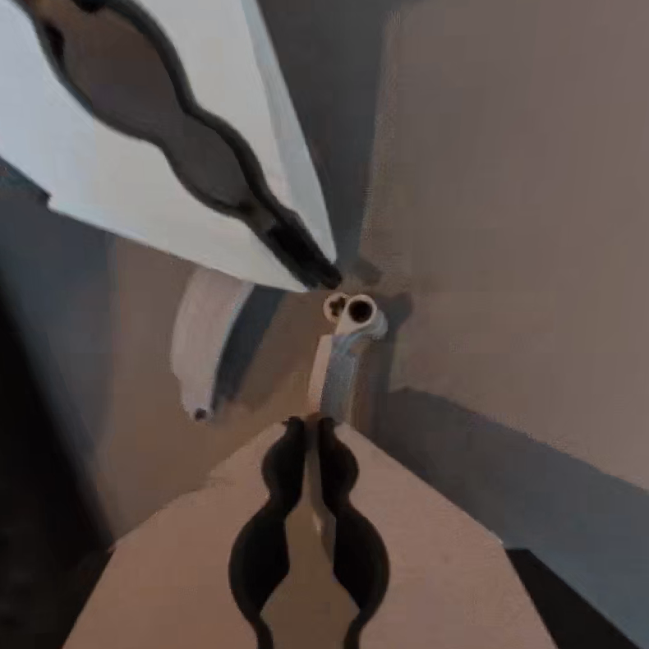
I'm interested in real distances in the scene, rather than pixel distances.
The distance of the spot at pixel column 532, row 14 from the spot at pixel column 155, row 417 is about 15.9cm.
The distance of the spot at pixel column 424, row 519 from the spot at pixel column 417, row 25 is about 13.5cm.
The distance of the spot at pixel column 108, row 165 from the spot at pixel column 456, row 327 is about 8.4cm.
From the camera's viewpoint, the farther of the spot at pixel column 424, row 519 and the spot at pixel column 532, row 14 is the spot at pixel column 532, row 14.
